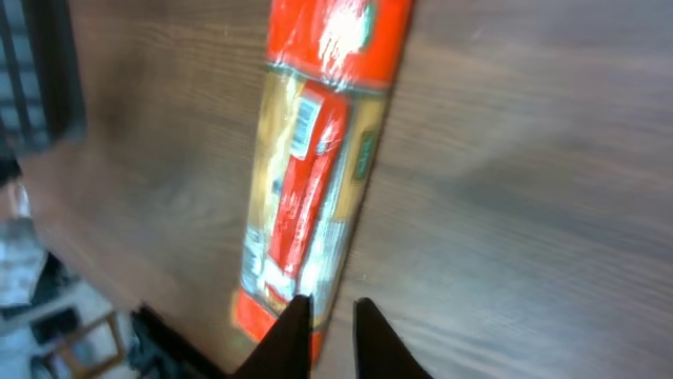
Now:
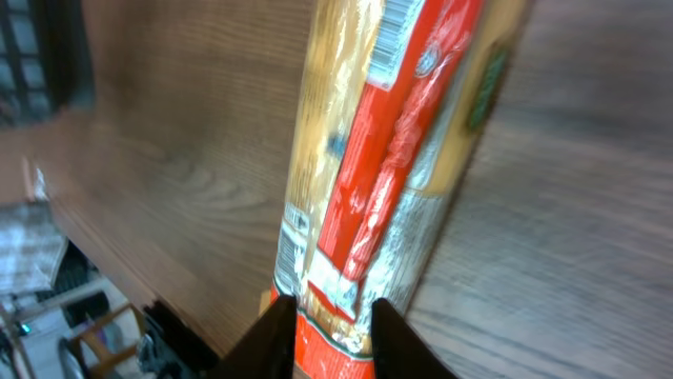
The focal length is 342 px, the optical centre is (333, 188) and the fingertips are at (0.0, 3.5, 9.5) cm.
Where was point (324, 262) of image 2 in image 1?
[272, 266]
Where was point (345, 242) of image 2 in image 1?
[285, 251]
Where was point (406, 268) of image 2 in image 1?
[327, 268]
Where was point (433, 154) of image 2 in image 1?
[335, 196]
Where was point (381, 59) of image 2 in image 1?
[297, 141]
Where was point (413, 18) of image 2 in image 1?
[313, 121]
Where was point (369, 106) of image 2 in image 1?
[293, 168]
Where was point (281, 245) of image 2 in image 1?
[244, 255]
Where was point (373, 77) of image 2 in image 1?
[294, 151]
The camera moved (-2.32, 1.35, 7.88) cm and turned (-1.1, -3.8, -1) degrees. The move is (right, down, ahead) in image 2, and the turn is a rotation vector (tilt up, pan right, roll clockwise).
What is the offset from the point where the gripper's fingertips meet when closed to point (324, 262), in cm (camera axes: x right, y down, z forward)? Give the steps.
Match in image 1: (272, 266)
Lens distortion: small
Without the rotation = (272, 266) rotated by (1.1, 3.8, 1) degrees = (294, 258)
Parallax in x = 294 - 324 = -30 px
Pixels from centre = 294 - 333 = -39 px
Depth = (focal length * move right - pixels from centre * move ahead) / parallax = (342 * (-2.32) - (-39) * 7.88) / (-30) = (-793.44 - (-307.32)) / (-30) = -486.12 / (-30) = 16.2 cm
Right of the camera = (x - centre x) * depth / focal length = (324 - 333) * 16.2 / 342 = -0.4 cm
Down from the camera = (y - centre y) * depth / focal length = (262 - 188) * 16.2 / 342 = 3.5 cm
From the fingertips = (right, down, depth) - fingertips = (-0.4, 3.5, 16.2) - (0.0, 3.5, 9.5) = (-0.4, 0.0, 6.7) cm
Would the fingertips close on that exact spot? no
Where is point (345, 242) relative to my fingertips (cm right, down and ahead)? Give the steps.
Match in image 1: (285, 251)
Lens distortion: small
Without the rotation = (285, 251) rotated by (1.1, 3.8, 1) degrees = (307, 243)
Parallax in x = 307 - 345 = -38 px
Pixels from centre = 307 - 333 = -26 px
Depth = (focal length * move right - pixels from centre * move ahead) / parallax = (342 * (-2.32) - (-26) * 7.88) / (-38) = (-793.44 - (-204.88)) / (-38) = -588.56 / (-38) = 15.5 cm
Right of the camera = (x - centre x) * depth / focal length = (345 - 333) * 15.5 / 342 = 0.5 cm
Down from the camera = (y - centre y) * depth / focal length = (242 - 188) * 15.5 / 342 = 2.4 cm
From the fingertips = (right, down, depth) - fingertips = (0.5, 2.4, 15.5) - (0.0, 3.5, 9.5) = (0.5, -1.1, 6.0) cm
Would the fingertips close on that exact spot? no
